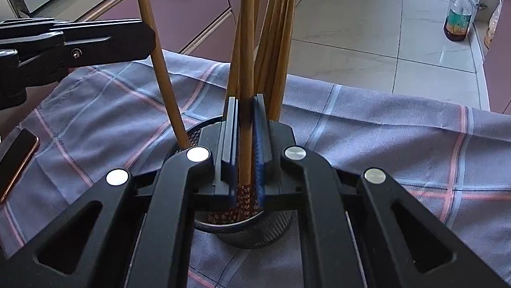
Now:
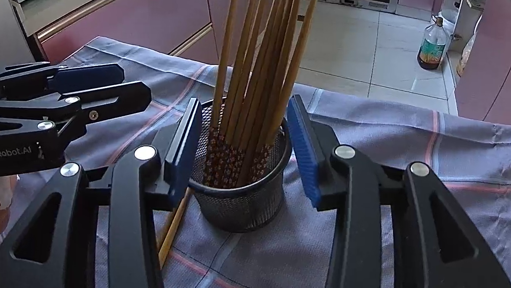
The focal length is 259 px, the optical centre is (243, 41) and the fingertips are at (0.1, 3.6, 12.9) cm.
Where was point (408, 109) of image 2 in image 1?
[434, 106]
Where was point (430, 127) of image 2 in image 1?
[457, 127]
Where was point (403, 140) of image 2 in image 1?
[427, 142]
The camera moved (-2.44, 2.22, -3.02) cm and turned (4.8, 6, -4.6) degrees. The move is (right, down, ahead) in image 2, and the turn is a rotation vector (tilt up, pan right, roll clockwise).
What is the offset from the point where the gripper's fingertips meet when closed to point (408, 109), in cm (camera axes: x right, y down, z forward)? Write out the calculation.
Match in image 1: (434, 106)
Lens distortion: too large to triangulate
Depth by eye ≈ 26.8 cm
Right of the camera ≈ 20.6 cm
Down from the camera ≈ 8.5 cm
From the fingertips = (right, down, depth) − fingertips = (20.6, 8.5, 26.8) − (0.1, 3.6, 12.9) = (20.5, 4.9, 13.9) cm
Between the fingers? no
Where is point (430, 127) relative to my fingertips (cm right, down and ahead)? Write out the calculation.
Match in image 1: (457, 127)
Lens distortion: too large to triangulate
Depth by eye ≈ 23.6 cm
Right of the camera ≈ 22.3 cm
Down from the camera ≈ 10.2 cm
From the fingertips = (right, down, depth) − fingertips = (22.3, 10.2, 23.6) − (0.1, 3.6, 12.9) = (22.2, 6.6, 10.7) cm
Between the fingers? no
